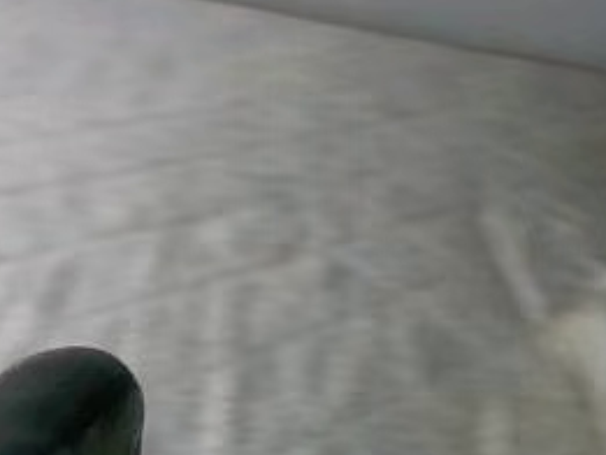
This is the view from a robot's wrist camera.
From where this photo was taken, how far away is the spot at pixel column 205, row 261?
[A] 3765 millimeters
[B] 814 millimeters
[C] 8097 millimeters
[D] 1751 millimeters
[B] 814 millimeters
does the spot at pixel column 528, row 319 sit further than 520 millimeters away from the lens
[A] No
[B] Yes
[B] Yes
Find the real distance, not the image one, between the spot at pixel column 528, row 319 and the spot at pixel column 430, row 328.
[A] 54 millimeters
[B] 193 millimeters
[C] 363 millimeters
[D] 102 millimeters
[D] 102 millimeters
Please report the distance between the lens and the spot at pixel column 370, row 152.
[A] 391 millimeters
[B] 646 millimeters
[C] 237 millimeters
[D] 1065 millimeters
[D] 1065 millimeters
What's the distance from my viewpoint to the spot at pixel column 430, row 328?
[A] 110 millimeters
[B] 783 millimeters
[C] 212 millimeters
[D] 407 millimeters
[B] 783 millimeters
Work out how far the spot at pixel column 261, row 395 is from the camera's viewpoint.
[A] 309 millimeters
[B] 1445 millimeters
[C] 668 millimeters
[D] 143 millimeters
[C] 668 millimeters
